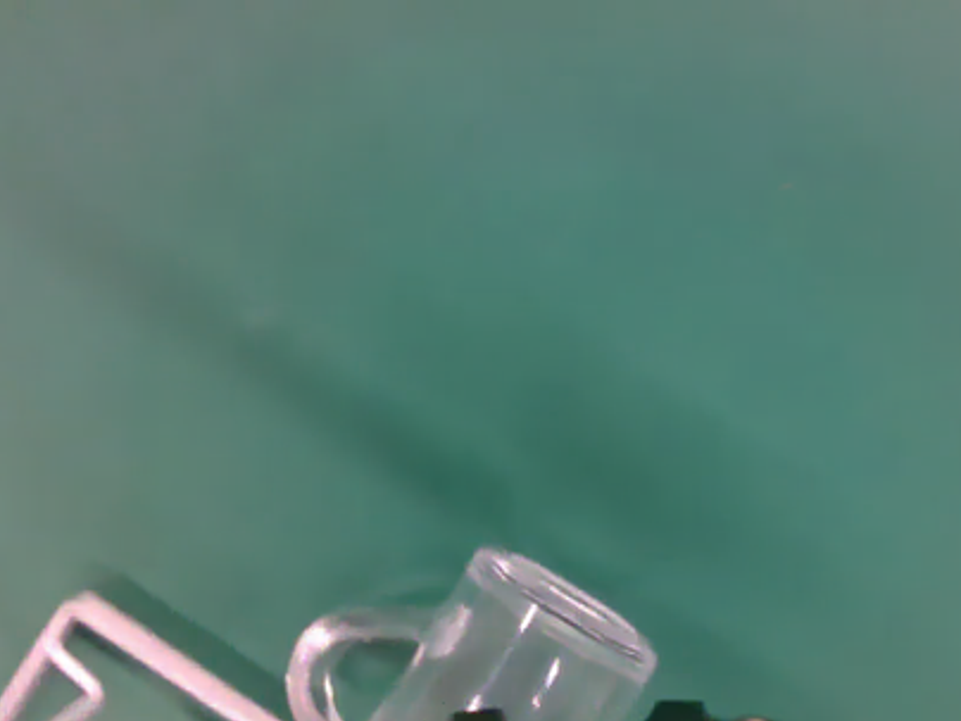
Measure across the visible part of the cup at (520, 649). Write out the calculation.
Real span ≈ 13.4 cm
Edge pixels: (292, 663), (646, 642)
Apparent span = √((646 − 292)² + (663 − 642)²) = 355 px
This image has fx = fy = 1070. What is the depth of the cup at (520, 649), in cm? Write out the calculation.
Depth = focal length × real span / apparent span = 1070 × 13.4 / 355 = 40.4 cm
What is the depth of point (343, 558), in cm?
40.0
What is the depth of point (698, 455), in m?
0.392
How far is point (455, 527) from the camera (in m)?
0.398
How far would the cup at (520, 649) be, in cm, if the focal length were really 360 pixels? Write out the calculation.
Depth = focal length × real span / apparent span = 360 × 13.4 / 355 = 13.6 cm
